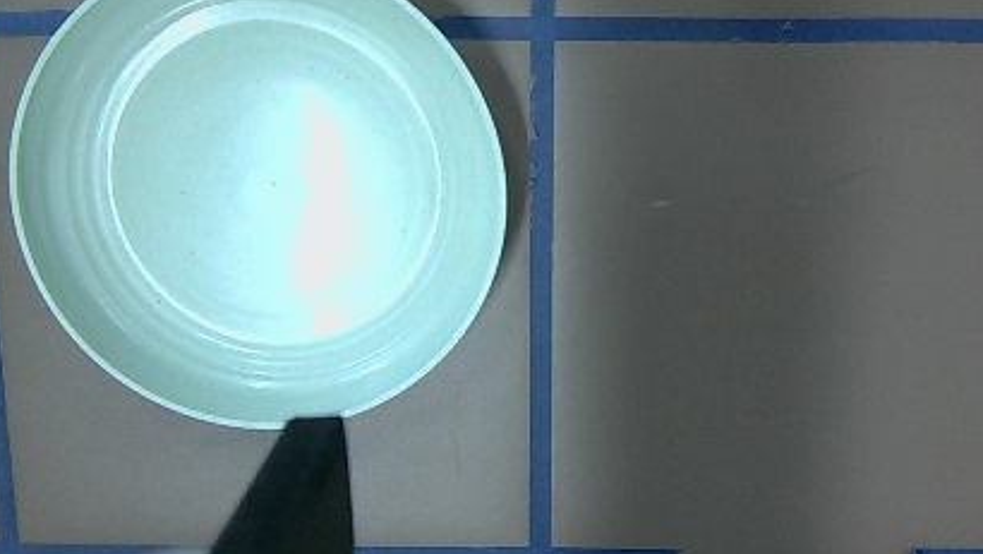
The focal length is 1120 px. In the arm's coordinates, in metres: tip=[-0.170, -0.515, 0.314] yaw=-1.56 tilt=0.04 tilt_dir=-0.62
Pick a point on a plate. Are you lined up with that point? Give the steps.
Plate: at (260, 183)
Where the gripper would land: (627, 136)
Gap right in the image ≈ -0.152 m
Gap up in the image ≈ -0.016 m
Image right, in the arm's axes = (cos(yaw), sin(yaw)) = (cos(-1.56), sin(-1.56)) = (0.011, -1.000)
Image up, in the arm's axes = (-sin(yaw), cos(yaw)) = (1.000, 0.011)
Move = gap right × image right + gap up × image up = -0.152 × (0.011, -1.000) + (-0.016) × (1.000, 0.011) = (-0.018, 0.152) m
Target = tip + move = (-0.170, -0.515) + (-0.018, 0.152) = (-0.188, -0.363) m
Distance to move = √((-0.018)² + 0.152²) = 0.153 m
Lined up (within 0.02 m)? 0.153 ≥ 0.02, so no
